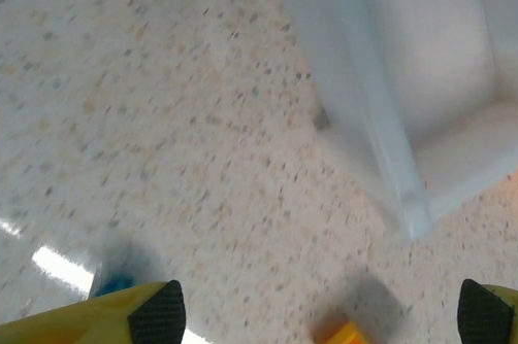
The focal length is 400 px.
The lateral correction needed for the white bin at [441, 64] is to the right.
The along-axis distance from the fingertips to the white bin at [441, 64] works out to 0.145 m.
